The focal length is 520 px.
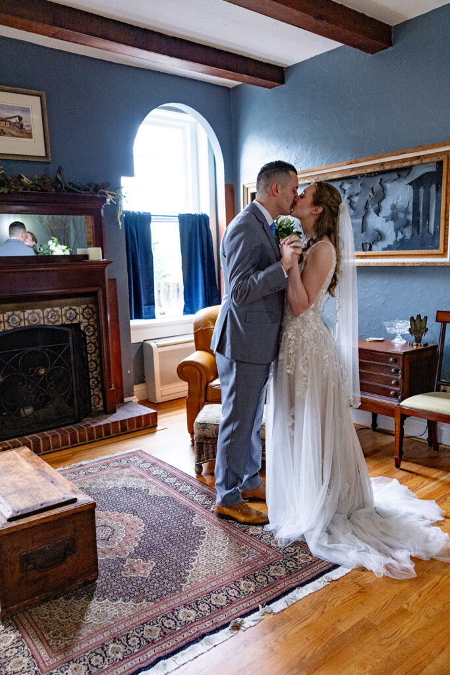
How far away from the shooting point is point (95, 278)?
4.04 metres

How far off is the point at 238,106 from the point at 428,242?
2.48 meters

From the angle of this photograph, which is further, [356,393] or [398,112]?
[398,112]

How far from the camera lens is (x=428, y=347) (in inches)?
140

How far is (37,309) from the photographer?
3.83 m

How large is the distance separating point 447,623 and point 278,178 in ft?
6.31

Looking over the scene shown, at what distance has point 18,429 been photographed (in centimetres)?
383

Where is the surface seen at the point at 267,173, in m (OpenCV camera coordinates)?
(0.20, -0.77, 2.45)

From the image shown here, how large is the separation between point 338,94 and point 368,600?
3589 millimetres

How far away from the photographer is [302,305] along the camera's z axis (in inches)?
94.1

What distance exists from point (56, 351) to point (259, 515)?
212 centimetres

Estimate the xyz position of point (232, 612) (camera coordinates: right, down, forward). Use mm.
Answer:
(27, 1024, 1952)

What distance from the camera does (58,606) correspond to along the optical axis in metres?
2.02

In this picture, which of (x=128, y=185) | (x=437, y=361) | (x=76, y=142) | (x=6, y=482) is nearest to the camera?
(x=6, y=482)

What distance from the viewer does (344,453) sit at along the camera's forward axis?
249 cm

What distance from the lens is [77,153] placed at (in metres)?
4.14

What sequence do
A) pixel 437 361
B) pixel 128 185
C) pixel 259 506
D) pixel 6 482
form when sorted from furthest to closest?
pixel 128 185 > pixel 437 361 > pixel 259 506 > pixel 6 482

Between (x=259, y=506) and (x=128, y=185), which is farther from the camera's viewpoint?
(x=128, y=185)

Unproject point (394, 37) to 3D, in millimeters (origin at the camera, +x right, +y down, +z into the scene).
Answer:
(1186, -2094, 3658)

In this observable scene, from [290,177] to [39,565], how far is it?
1.96 metres

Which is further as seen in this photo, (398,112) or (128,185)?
(128,185)

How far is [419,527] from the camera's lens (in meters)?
2.45

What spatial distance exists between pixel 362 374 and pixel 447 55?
2.15 meters
